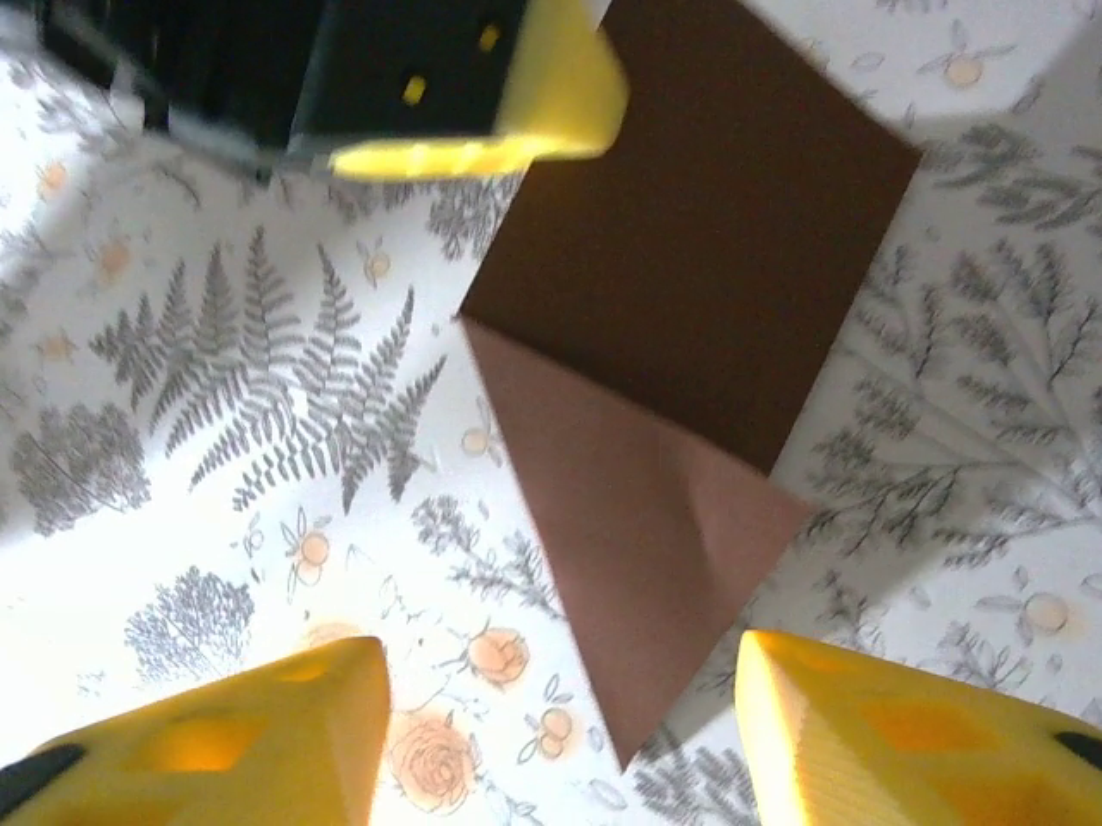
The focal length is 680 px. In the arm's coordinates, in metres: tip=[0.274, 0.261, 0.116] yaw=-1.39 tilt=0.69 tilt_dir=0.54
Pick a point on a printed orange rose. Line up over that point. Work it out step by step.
Printed orange rose: pixel (495, 653)
Spot straight below the gripper: (657, 609)
Gap right in the picture ≈ -0.051 m
Gap up in the picture ≈ -0.014 m
Picture right, in the arm's axes = (cos(yaw), sin(yaw)) = (cos(-1.39), sin(-1.39)) = (0.180, -0.984)
Picture up, in the arm's axes = (-sin(yaw), cos(yaw)) = (0.984, 0.180)
Move = gap right × picture right + gap up × picture up = -0.051 × (0.180, -0.984) + (-0.014) × (0.984, 0.180) = (-0.023, 0.048) m
Target = tip + move = (0.274, 0.261) + (-0.023, 0.048) = (0.251, 0.309) m
Distance to move = √((-0.023)² + 0.048²) = 0.053 m
Lined up before moving (within 0.02 m)? 0.053 ≥ 0.02, so no
